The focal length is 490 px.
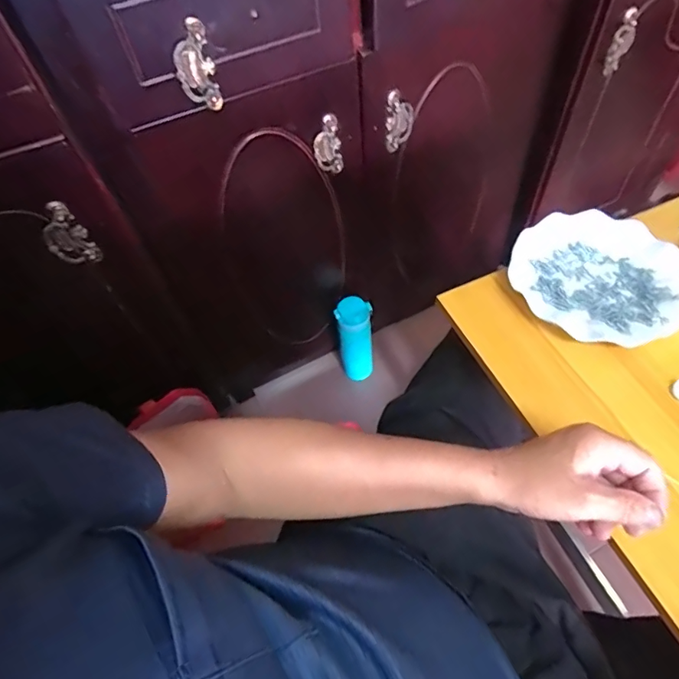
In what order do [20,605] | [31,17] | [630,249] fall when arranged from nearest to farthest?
[20,605] < [31,17] < [630,249]

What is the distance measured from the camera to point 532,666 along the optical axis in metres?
0.390

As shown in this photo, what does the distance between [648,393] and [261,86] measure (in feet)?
1.729

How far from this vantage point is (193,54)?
492 mm

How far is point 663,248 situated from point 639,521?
13.42 inches

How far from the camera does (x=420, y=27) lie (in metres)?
0.591

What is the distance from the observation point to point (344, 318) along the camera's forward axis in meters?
0.894

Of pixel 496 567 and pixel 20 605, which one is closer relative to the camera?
pixel 20 605

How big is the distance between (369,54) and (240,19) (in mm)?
172

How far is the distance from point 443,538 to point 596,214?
41.3 cm

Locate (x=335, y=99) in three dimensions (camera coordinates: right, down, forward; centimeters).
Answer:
(-0.4, -30.8, 62.3)

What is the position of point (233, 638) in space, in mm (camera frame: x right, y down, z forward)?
(-53, 150, 247)

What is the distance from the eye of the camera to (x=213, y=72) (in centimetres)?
51.4

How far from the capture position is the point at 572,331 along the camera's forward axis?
1.640ft

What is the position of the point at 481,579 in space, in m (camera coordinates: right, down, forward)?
(0.128, 0.216, 0.433)

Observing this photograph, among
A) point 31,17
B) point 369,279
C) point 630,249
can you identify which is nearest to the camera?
point 31,17

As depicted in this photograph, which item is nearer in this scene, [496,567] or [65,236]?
[496,567]

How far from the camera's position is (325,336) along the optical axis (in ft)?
3.237

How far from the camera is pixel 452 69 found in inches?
25.97

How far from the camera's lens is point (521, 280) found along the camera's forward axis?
1.725ft

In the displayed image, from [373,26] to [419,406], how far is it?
447mm

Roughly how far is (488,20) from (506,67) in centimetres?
8.7

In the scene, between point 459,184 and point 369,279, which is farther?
point 369,279
